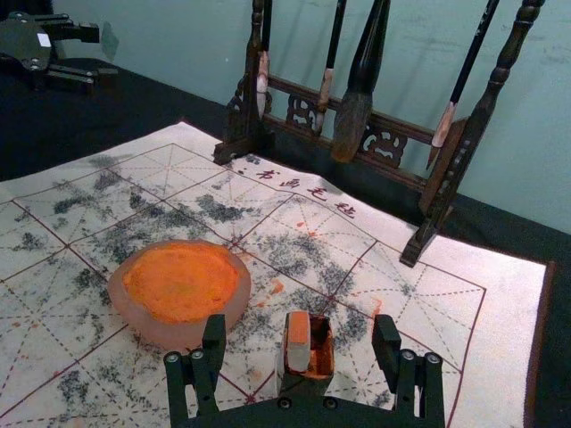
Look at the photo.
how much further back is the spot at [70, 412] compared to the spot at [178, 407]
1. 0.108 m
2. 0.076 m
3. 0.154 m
2
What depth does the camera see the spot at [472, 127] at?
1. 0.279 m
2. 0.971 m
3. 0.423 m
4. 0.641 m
1
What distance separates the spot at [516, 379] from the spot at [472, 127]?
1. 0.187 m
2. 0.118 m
1
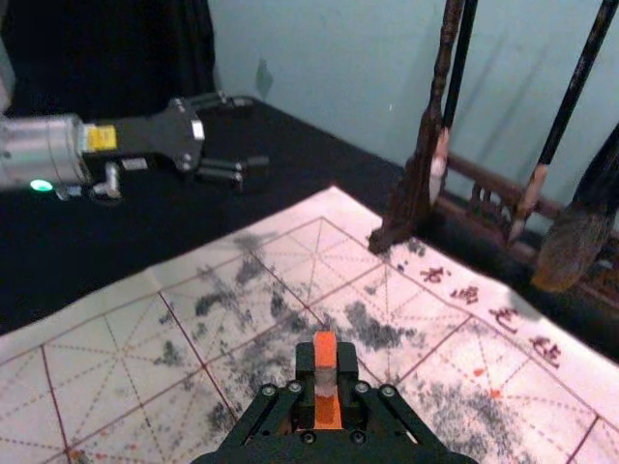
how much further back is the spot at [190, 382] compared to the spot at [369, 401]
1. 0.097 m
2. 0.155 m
2
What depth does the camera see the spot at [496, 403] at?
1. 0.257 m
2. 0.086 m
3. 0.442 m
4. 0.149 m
1
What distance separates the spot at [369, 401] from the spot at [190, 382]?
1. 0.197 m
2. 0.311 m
1
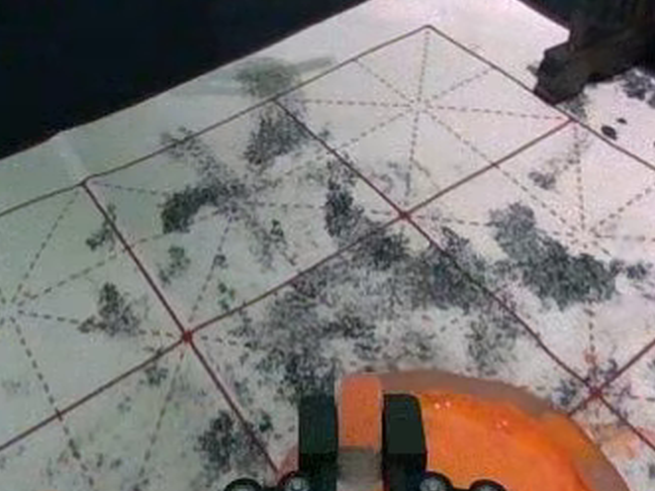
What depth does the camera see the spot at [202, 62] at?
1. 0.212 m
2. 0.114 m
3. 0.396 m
3
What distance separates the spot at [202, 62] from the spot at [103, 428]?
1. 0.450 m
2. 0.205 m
2
